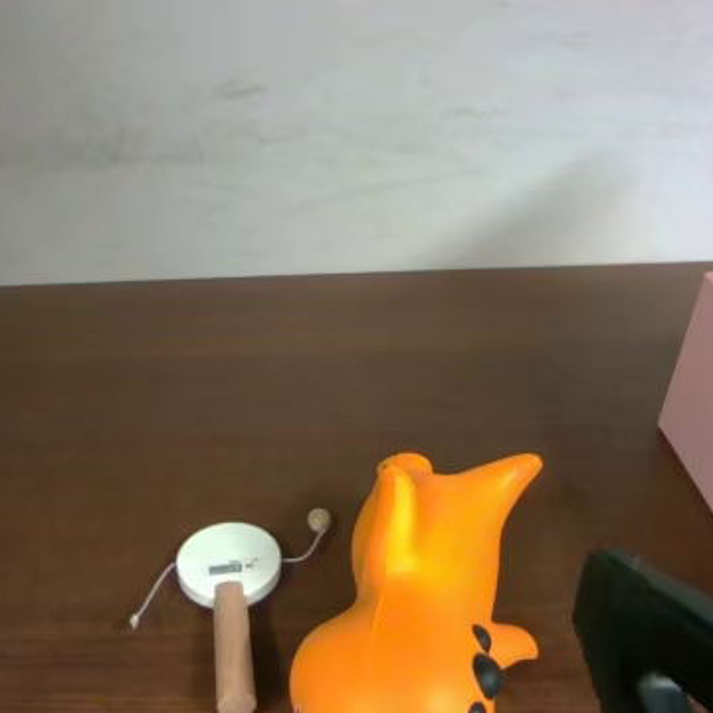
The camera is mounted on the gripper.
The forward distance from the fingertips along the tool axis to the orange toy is 7 centimetres.
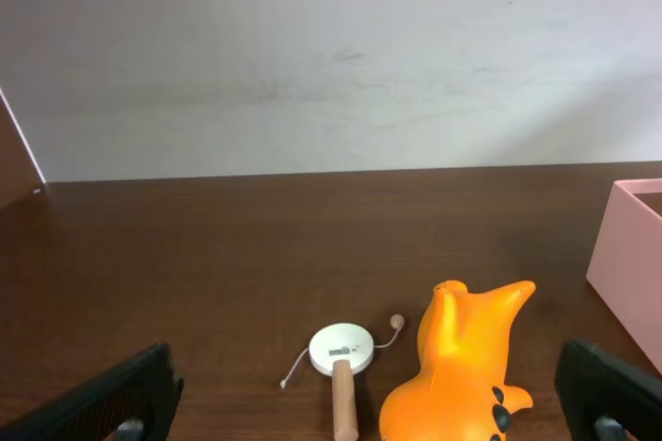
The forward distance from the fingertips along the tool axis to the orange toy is 7 centimetres.
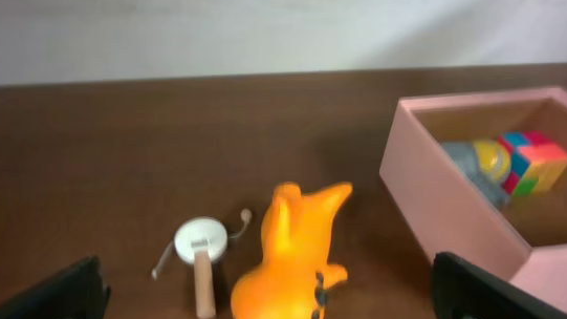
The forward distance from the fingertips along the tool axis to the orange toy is 9 centimetres.
